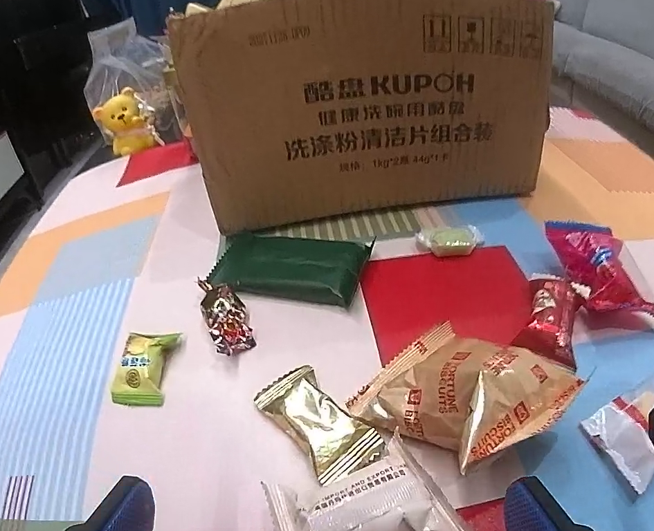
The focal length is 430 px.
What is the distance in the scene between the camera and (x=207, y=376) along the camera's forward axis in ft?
0.650

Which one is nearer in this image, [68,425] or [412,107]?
[68,425]

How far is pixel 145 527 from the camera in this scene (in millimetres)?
87

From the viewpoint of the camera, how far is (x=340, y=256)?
243 mm

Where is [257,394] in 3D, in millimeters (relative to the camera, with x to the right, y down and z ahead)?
(-31, 57, 181)

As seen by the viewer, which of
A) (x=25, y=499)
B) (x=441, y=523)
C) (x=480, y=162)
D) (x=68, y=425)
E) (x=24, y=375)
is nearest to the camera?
(x=441, y=523)

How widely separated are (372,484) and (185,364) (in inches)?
4.89

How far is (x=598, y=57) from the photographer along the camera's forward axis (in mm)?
967

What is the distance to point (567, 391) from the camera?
0.135 m

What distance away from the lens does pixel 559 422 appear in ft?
0.511

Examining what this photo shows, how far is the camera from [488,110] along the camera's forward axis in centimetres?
24.8

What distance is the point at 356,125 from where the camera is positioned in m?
0.245

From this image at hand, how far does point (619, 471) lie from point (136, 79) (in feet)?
2.064

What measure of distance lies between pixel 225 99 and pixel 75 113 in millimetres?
2058

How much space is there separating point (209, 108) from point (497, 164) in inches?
7.47

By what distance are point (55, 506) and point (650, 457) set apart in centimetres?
26.8

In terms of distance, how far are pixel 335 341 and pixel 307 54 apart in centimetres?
15.5

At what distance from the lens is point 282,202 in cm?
27.2

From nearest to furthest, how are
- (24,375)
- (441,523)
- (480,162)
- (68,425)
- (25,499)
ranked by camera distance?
(441,523)
(25,499)
(68,425)
(24,375)
(480,162)

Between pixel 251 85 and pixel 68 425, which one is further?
pixel 251 85

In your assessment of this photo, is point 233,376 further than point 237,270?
No

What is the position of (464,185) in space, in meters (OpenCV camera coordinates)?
(0.094, -0.059, 0.284)

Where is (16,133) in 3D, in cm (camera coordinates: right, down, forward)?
(-125.6, -63.1, 136.3)
